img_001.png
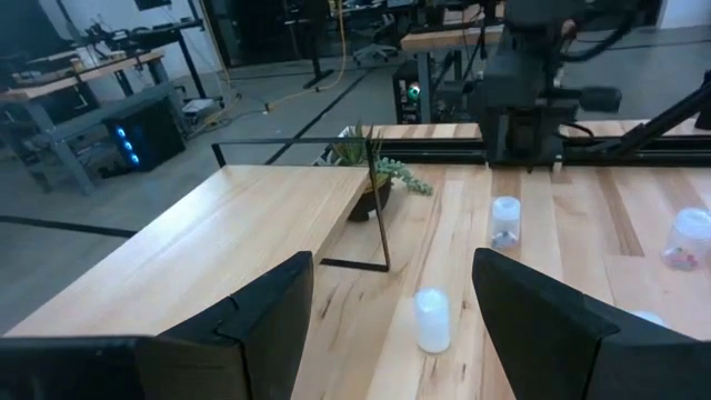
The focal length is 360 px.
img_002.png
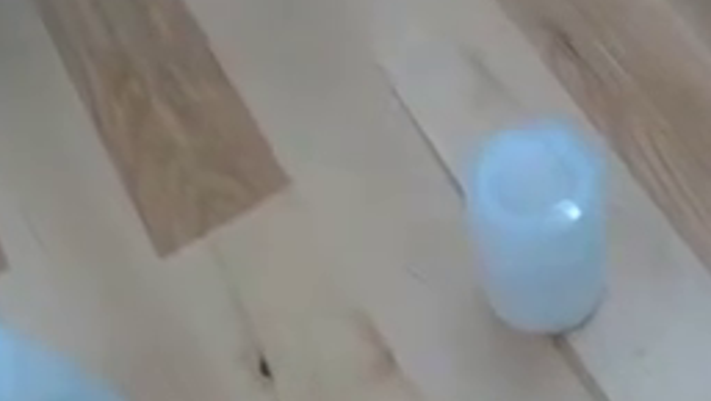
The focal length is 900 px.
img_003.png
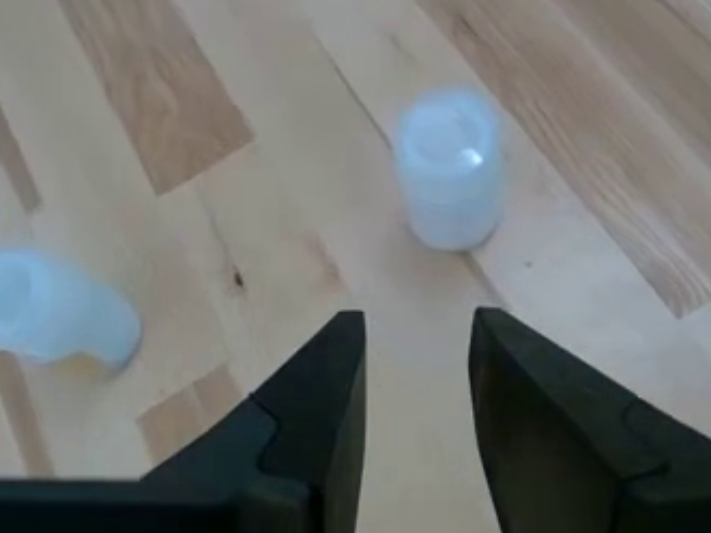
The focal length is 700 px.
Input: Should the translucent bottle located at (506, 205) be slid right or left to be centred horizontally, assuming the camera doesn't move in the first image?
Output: left
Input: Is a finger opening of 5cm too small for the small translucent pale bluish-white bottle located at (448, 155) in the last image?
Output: no
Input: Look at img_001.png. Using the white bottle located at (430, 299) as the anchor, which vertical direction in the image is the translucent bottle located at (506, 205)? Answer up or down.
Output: up
